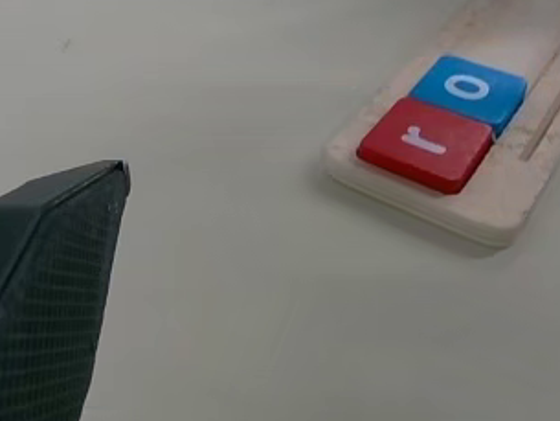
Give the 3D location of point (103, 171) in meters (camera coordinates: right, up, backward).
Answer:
(-0.022, 0.005, -0.093)

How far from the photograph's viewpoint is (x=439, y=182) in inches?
7.40

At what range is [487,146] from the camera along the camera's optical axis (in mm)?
201

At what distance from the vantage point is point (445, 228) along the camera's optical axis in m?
0.188

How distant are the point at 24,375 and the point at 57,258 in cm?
1.2

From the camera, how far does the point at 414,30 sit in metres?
0.278

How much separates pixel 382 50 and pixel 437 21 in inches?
1.37

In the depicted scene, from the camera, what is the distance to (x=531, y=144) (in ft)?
0.673

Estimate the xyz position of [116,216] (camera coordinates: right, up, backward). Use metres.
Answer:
(-0.022, -0.001, -0.098)

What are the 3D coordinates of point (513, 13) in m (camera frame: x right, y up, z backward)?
(0.091, 0.077, -0.273)

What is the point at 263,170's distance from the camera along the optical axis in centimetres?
21.7

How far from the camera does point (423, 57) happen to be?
0.810ft

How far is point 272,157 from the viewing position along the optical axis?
0.222 m

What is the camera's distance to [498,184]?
0.191 meters

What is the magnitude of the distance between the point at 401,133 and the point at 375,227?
2.7cm

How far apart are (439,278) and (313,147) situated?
0.201ft
